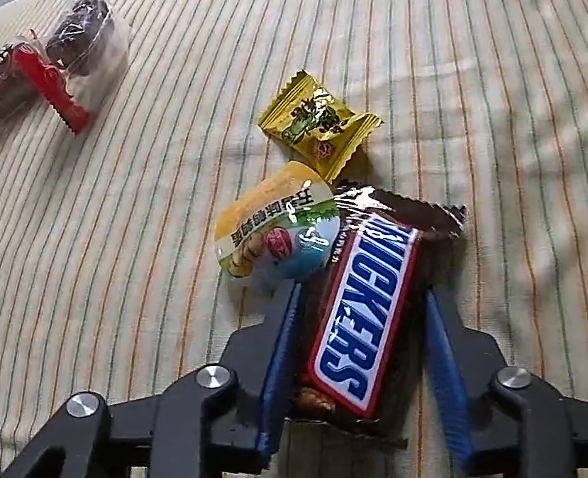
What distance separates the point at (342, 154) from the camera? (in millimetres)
145 mm.
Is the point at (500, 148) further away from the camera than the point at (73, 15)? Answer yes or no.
No.
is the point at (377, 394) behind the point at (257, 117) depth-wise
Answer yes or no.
No.
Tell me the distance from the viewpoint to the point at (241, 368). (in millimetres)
87 mm.
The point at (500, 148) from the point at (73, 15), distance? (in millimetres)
211 mm.
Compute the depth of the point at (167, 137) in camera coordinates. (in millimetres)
181 mm.
